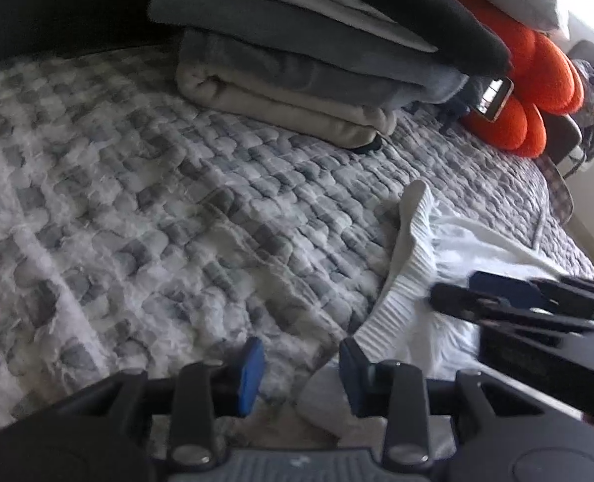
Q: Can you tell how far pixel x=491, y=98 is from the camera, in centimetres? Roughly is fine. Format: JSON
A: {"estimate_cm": 44}
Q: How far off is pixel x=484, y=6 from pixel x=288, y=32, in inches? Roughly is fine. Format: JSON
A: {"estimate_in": 18}
